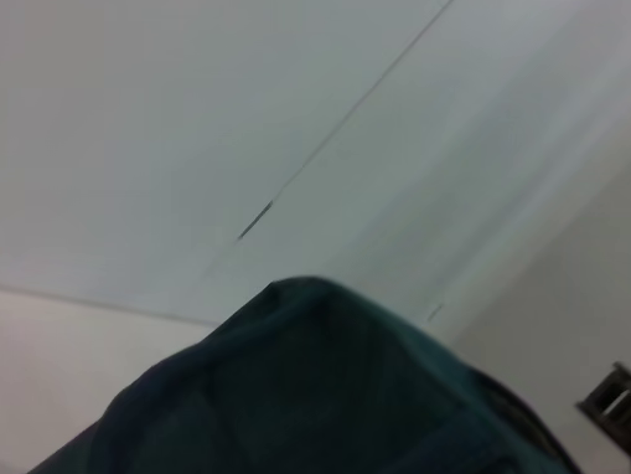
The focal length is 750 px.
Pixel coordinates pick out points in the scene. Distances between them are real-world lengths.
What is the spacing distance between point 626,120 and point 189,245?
0.908 meters

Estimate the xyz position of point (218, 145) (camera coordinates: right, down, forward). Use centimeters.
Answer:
(-7.0, -6.6, 54.8)

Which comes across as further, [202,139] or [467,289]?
[467,289]

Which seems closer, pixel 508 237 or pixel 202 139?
pixel 202 139

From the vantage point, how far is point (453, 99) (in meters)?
0.750

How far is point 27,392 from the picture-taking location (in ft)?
1.466

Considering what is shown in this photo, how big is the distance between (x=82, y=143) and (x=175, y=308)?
9.91 inches

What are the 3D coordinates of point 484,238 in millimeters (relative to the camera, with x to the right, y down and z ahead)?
(262, 3, 1169)

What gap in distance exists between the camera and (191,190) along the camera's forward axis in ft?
1.859

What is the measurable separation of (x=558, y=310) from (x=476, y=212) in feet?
1.813

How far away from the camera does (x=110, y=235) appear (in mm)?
542

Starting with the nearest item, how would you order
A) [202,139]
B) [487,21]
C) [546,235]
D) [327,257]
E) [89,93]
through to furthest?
1. [89,93]
2. [202,139]
3. [487,21]
4. [327,257]
5. [546,235]

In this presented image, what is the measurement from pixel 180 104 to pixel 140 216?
0.099 m

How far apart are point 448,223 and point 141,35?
64.0cm

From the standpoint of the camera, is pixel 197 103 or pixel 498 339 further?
pixel 498 339

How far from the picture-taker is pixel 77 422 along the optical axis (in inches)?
18.14

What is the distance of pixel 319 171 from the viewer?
673 mm

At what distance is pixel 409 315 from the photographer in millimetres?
1181

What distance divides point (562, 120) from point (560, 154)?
121mm

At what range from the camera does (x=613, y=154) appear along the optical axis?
4.450 ft

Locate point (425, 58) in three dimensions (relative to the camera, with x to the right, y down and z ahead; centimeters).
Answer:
(9.6, -15.6, 65.7)

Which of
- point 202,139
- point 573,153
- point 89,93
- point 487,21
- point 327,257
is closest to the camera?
point 89,93

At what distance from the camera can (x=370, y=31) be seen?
1.879 ft
